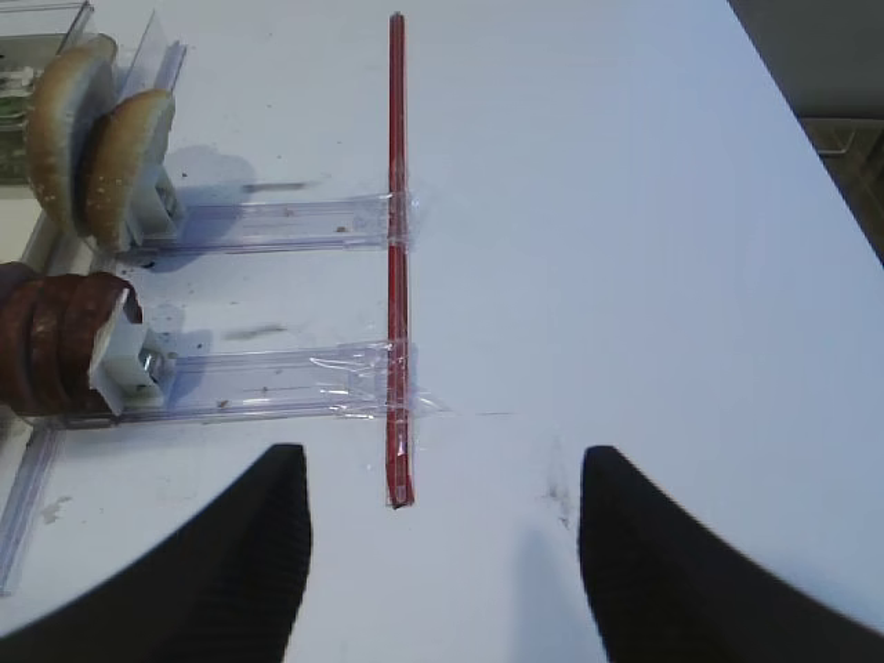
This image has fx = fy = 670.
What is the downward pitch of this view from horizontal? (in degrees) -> 55
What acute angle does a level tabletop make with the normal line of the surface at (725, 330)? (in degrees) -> 90
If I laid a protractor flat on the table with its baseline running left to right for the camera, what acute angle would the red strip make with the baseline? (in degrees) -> 88
